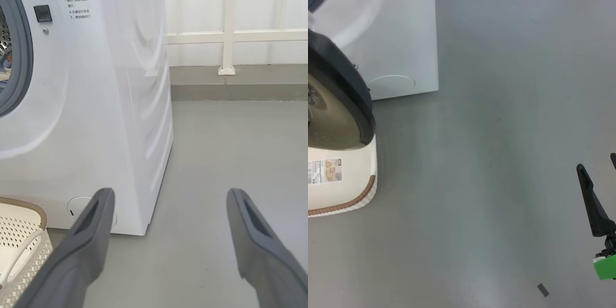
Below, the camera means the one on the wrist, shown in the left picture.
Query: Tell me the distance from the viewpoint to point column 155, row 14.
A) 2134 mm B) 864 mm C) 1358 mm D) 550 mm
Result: D
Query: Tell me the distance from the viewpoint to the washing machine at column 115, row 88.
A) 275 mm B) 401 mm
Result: B
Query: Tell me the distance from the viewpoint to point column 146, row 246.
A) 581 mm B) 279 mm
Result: A
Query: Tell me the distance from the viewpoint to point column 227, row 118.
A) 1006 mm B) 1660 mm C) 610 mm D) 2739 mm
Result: A
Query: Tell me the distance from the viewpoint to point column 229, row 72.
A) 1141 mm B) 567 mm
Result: A
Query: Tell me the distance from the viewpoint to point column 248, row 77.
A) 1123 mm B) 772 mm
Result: A
